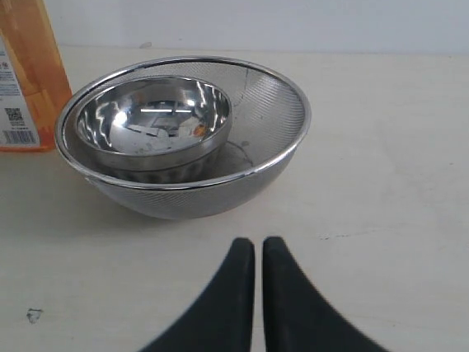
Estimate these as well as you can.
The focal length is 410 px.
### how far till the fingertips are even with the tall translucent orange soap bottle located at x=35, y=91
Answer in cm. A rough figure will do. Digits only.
30

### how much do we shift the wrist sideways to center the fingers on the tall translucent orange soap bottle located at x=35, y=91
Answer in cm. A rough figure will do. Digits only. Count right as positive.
-22

